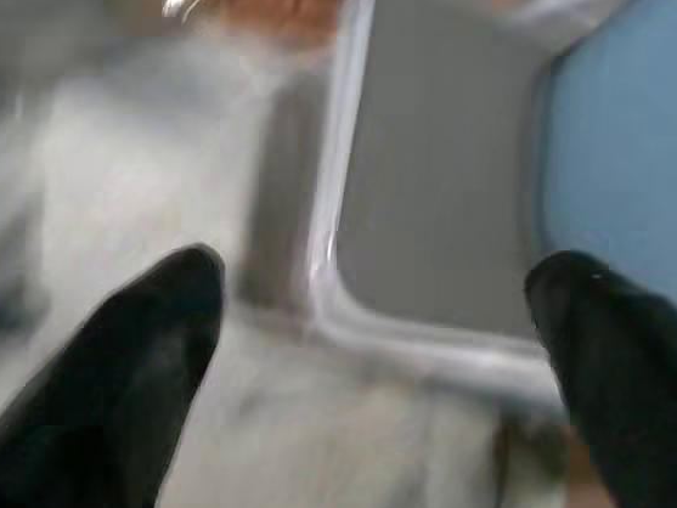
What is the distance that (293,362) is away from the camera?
84.9 centimetres

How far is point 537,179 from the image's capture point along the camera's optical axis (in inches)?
20.04

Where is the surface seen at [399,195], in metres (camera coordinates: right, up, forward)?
(0.056, 0.054, 0.450)

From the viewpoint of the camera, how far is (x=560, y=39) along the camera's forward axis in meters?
0.524

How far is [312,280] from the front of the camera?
430 mm

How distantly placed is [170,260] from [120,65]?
828mm

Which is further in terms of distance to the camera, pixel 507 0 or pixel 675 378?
pixel 507 0

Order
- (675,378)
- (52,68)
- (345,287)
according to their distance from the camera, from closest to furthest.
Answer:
1. (675,378)
2. (345,287)
3. (52,68)

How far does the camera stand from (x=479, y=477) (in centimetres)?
97.1

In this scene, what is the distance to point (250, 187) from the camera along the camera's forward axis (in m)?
0.832

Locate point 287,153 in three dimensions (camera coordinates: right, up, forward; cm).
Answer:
(-8.9, 17.5, 85.5)

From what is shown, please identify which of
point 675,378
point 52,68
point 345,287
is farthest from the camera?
point 52,68

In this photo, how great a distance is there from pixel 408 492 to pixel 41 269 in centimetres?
73.2

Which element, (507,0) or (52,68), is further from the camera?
(52,68)

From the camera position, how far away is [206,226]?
0.801 m

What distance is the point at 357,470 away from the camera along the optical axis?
0.887 meters

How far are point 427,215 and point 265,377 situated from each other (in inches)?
19.22

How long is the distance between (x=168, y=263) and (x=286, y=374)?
78.3 centimetres

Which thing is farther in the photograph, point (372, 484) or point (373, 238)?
point (372, 484)

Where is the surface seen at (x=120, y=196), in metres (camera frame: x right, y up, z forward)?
(-0.338, 0.090, 0.760)

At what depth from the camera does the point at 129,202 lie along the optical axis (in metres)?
0.763

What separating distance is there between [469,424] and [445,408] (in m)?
0.065

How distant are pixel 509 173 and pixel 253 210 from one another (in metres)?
0.461
